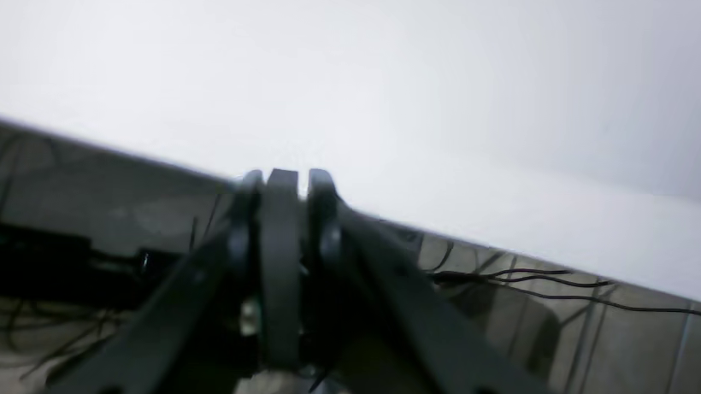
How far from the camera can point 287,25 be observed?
0.589 feet

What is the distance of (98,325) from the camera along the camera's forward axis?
30.16 inches

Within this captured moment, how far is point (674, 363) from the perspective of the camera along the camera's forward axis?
150.2 cm

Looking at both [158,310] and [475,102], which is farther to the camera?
[475,102]

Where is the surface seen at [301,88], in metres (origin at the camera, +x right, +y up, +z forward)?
(-0.019, 0.041, 0.182)

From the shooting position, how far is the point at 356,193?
19.4cm

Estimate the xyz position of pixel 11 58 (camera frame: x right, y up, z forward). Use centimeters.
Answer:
(-9.6, 3.9, 13.0)

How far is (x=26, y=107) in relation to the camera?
5.18 inches

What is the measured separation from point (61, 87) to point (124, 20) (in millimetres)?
29

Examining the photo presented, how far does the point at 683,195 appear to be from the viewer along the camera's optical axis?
308 millimetres

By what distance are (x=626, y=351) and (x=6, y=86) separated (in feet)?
5.244

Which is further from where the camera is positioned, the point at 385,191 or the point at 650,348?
the point at 650,348

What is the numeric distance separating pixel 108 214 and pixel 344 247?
78.4 cm

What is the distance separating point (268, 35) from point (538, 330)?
117.7 centimetres

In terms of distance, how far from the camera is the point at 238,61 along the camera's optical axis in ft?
0.552

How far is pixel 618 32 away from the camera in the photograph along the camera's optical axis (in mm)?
293

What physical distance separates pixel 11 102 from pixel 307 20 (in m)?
0.105

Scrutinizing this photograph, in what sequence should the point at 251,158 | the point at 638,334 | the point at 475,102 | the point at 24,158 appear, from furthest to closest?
1. the point at 638,334
2. the point at 24,158
3. the point at 475,102
4. the point at 251,158

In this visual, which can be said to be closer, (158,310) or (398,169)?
(158,310)

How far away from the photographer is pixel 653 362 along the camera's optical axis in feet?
4.735

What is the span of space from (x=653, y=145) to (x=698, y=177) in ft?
0.151

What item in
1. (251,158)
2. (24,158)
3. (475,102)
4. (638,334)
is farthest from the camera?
(638,334)

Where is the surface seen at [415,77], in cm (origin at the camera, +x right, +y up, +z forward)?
(2.8, 5.2, 21.3)
